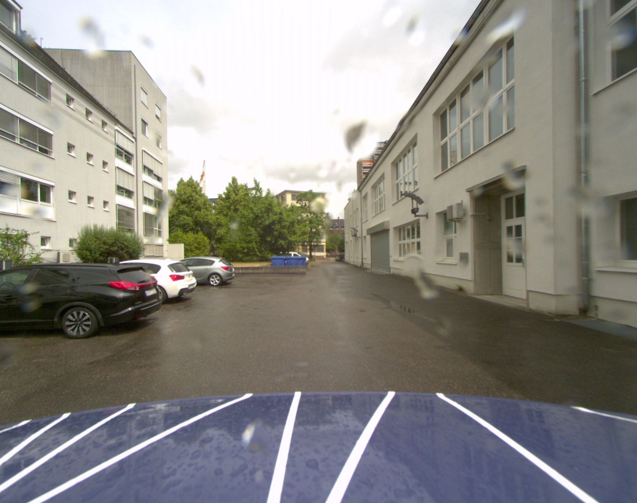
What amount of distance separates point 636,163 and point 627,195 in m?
0.57

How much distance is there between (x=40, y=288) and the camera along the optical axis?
518cm

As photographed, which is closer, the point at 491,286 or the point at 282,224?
the point at 491,286

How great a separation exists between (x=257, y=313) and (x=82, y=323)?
3.98 m

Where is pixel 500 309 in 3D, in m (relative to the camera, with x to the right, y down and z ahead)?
(5.10, 1.64, 8.23)

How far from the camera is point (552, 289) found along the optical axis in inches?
254

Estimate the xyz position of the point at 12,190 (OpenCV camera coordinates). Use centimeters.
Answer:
(-1867, -371, 1554)

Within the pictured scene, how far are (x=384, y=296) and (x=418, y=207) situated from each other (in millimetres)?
4590

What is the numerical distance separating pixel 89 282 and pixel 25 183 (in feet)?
57.7

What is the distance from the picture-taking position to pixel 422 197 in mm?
13644

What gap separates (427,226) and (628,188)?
7647 mm

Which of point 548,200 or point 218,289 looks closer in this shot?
point 548,200

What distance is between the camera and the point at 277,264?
23.5 metres

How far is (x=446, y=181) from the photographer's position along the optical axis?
36.8 ft

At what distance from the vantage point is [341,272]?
25.2 m

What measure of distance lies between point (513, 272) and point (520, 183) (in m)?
2.85

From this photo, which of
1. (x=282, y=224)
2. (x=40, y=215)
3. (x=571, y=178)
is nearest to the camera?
(x=571, y=178)

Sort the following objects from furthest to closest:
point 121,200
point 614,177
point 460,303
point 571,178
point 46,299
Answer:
point 121,200 → point 460,303 → point 571,178 → point 614,177 → point 46,299

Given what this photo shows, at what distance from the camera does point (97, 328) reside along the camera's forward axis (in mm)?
4963

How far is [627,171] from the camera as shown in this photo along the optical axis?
18.1ft

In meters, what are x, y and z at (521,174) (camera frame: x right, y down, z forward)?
(4.90, -1.86, 7.15)

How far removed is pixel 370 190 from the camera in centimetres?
2628

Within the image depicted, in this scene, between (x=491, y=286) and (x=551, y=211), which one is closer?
(x=551, y=211)
